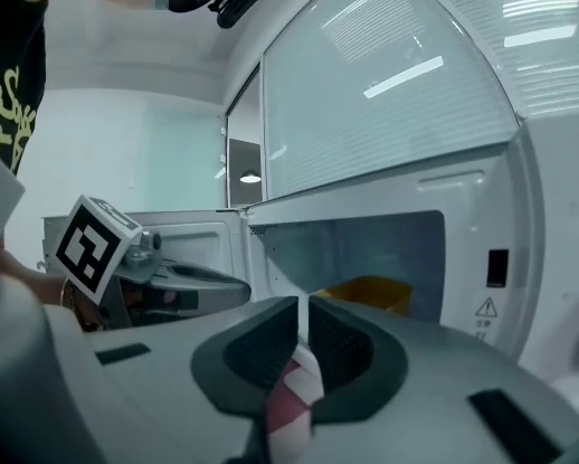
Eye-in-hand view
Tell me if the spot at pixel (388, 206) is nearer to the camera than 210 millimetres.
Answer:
yes
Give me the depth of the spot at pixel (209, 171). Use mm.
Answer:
1596 millimetres
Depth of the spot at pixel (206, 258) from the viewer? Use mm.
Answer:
275 millimetres
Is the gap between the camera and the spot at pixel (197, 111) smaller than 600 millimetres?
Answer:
no
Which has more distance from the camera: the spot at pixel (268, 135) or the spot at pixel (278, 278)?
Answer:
the spot at pixel (268, 135)
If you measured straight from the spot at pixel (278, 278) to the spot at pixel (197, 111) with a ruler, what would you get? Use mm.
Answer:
2089 millimetres
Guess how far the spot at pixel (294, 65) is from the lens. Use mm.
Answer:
689 millimetres
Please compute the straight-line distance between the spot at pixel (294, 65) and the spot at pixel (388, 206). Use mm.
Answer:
1085 millimetres
